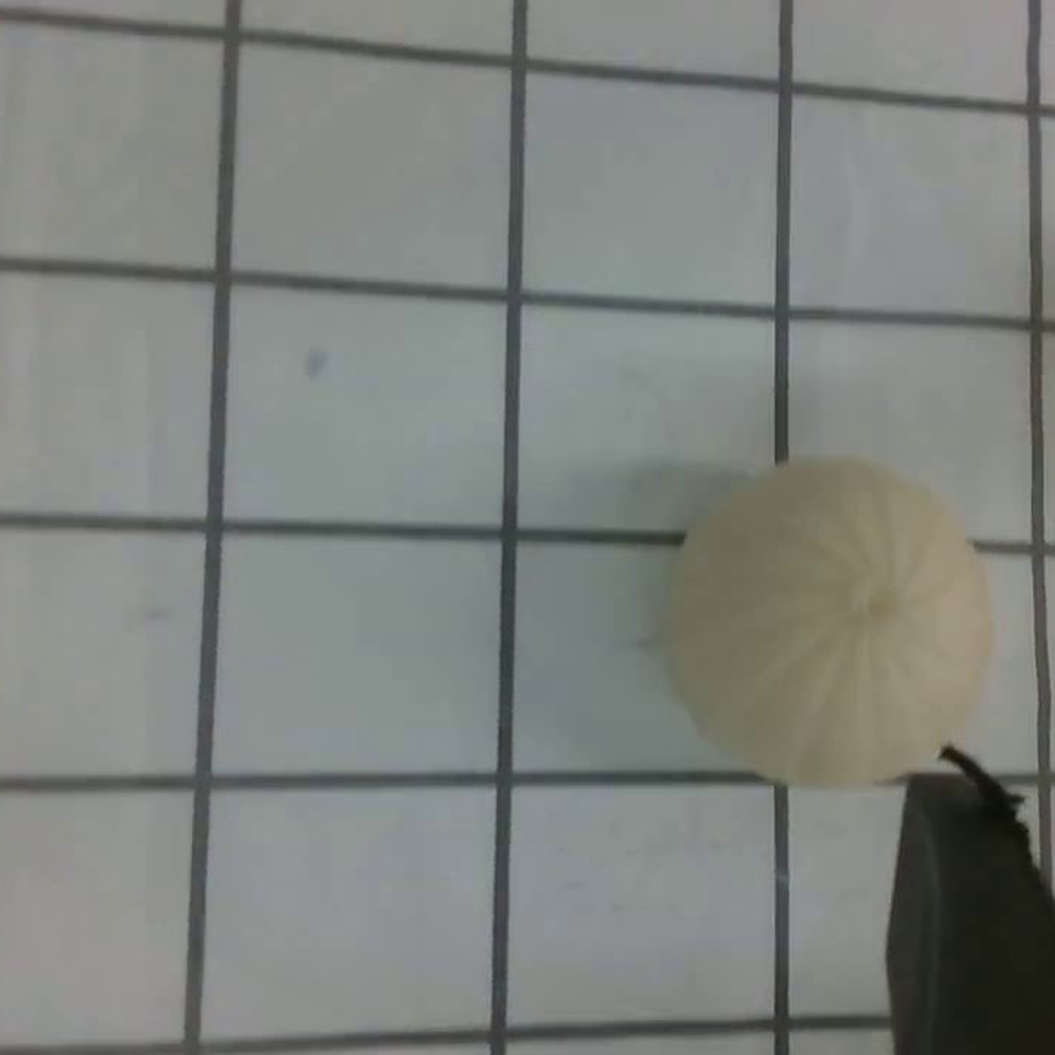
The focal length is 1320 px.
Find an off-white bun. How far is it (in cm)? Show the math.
Location: (828, 624)
Endpoints: (827, 462), (827, 783)
Apparent size = 783 - 462 = 321 px
Physical size ≈ 5.2 cm
Distance from the camera = focal length · physical size / apparent size = 1320 · 5.2 / 321 = 21.4 cm
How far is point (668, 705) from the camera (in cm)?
22.8
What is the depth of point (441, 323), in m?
0.227
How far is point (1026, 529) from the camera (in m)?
0.241
